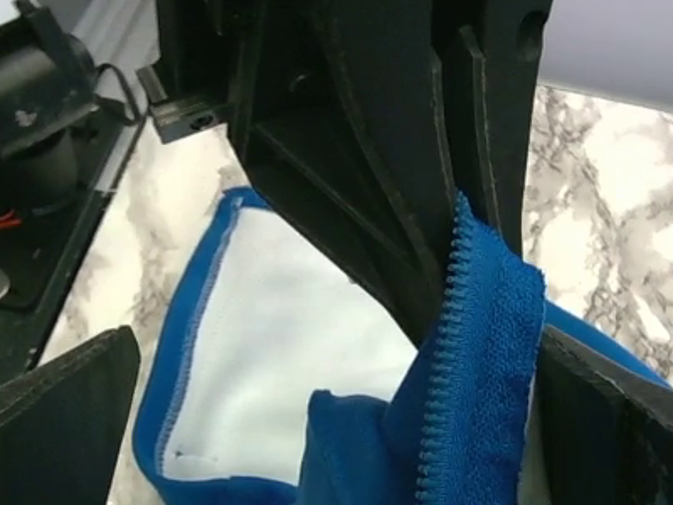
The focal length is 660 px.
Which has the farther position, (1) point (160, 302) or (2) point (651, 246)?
(2) point (651, 246)

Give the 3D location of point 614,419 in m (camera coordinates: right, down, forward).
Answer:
(0.040, 0.024, 0.093)

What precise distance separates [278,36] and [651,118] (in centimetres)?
59.3

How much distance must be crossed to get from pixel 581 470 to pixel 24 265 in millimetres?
427

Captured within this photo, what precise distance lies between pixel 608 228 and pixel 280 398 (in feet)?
1.00

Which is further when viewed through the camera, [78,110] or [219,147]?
[219,147]

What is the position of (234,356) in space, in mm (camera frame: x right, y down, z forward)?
(-64, 66, 419)

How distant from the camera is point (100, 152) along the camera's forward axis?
51.3 cm

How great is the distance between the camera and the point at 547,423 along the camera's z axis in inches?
4.99

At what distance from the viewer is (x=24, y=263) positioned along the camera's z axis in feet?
1.48

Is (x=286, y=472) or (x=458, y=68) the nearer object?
(x=458, y=68)

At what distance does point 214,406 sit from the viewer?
1.320 ft

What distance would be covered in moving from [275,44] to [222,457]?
316 millimetres

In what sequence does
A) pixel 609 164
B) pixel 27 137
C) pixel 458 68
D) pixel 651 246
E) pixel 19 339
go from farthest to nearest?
pixel 609 164, pixel 651 246, pixel 19 339, pixel 27 137, pixel 458 68

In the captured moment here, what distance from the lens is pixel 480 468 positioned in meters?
0.12

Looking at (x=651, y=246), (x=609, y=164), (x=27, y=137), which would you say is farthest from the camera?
(x=609, y=164)

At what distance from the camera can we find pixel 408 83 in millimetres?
112

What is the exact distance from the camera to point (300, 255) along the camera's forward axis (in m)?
0.47

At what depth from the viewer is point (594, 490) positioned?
3.99 inches

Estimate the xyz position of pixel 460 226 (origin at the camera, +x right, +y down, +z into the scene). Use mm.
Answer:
(24, -5, 129)

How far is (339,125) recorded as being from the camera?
0.14 m

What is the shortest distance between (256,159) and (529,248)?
0.39 meters

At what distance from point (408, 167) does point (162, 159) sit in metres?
0.43
